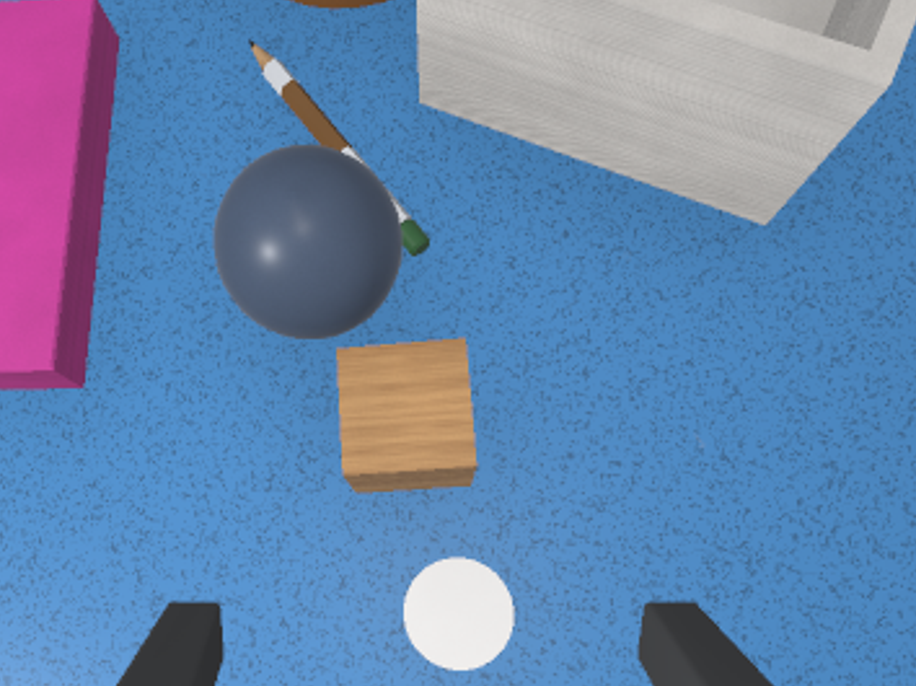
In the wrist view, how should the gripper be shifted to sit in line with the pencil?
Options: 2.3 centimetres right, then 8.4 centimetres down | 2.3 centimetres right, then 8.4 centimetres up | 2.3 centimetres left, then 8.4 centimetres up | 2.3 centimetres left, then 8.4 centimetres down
2.3 centimetres left, then 8.4 centimetres up
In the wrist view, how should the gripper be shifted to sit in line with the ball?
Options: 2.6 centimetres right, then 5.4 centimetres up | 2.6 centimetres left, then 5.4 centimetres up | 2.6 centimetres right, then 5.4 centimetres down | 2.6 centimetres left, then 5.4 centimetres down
2.6 centimetres left, then 5.4 centimetres up
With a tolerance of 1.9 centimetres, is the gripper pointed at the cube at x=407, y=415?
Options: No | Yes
Yes
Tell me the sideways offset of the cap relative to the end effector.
1.6 centimetres right
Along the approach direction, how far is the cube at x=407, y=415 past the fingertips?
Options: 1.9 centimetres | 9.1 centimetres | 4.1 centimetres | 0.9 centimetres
9.1 centimetres
